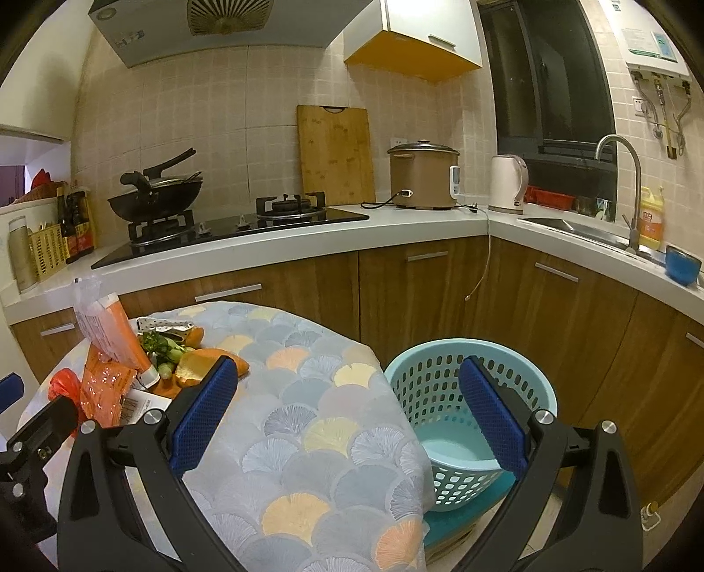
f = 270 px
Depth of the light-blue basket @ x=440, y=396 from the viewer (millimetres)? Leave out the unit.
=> 483
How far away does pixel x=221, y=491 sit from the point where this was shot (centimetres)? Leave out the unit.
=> 16
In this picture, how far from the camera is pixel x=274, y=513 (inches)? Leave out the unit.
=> 6
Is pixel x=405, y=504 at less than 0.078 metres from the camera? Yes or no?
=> No
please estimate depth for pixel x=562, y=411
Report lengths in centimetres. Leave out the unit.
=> 56
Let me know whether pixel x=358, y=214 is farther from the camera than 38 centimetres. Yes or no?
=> Yes
